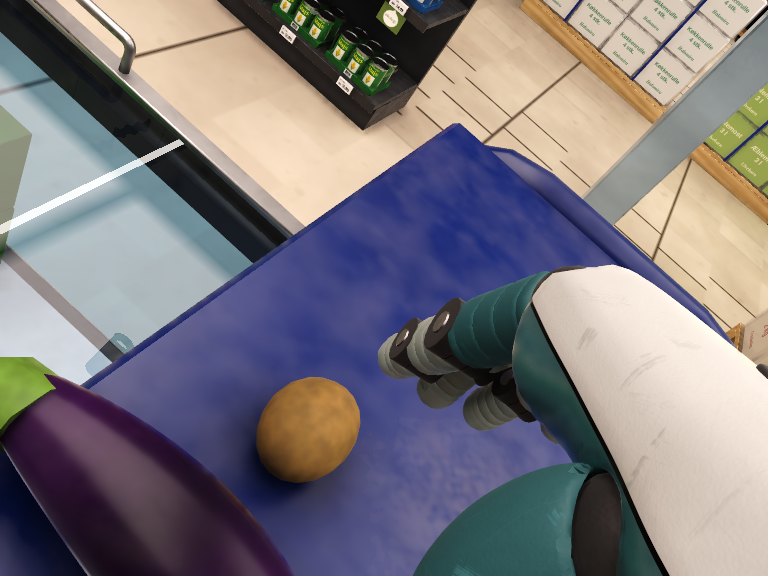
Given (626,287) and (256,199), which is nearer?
(626,287)

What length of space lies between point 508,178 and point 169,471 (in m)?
0.532

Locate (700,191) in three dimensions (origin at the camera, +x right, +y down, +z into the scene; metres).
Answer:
(1.991, -0.607, 4.460)

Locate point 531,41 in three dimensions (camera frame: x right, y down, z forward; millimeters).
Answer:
(947, -1583, 4552)

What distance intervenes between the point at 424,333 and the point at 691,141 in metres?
2.811

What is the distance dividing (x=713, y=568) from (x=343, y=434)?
1.015 feet

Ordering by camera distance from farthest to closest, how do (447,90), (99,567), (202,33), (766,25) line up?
(447,90) → (202,33) → (766,25) → (99,567)

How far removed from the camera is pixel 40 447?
0.285m

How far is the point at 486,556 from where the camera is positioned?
97 millimetres

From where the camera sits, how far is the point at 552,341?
12.2 centimetres

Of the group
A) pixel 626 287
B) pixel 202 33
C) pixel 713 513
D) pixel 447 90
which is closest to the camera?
pixel 713 513

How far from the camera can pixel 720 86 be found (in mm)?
2563

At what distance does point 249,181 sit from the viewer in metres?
0.885

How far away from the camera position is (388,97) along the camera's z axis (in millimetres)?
2822

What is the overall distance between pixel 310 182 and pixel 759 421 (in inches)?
95.38

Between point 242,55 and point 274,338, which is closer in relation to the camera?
point 274,338

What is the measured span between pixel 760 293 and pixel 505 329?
4316mm

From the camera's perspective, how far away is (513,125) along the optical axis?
361.9 centimetres

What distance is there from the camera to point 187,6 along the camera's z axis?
8.988ft

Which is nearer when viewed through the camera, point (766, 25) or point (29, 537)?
point (29, 537)

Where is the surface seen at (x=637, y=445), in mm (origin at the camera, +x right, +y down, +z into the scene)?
(33, 21, 92)

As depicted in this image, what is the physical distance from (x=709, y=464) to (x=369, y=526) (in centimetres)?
33.8

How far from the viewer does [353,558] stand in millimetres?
380
